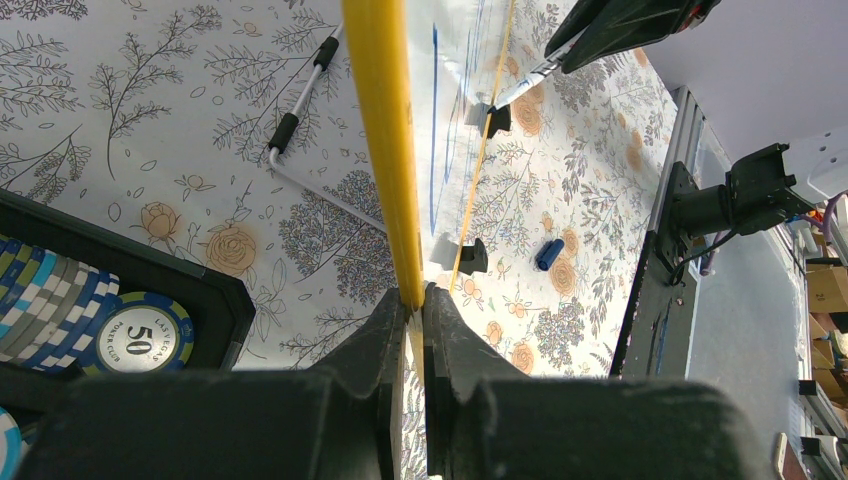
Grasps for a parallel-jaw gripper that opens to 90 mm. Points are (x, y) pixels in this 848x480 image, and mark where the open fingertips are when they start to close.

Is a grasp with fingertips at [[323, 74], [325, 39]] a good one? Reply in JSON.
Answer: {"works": false, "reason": "slips"}

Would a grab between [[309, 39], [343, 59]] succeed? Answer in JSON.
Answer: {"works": true}

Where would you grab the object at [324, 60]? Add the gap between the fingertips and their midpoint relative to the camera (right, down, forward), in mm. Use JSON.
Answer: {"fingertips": [[285, 37], [355, 84]], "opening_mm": 56, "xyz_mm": [-75, -132, 310]}

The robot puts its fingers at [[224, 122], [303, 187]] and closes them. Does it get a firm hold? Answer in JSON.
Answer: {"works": false, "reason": "slips"}

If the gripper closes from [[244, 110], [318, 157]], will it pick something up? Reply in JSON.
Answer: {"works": true}

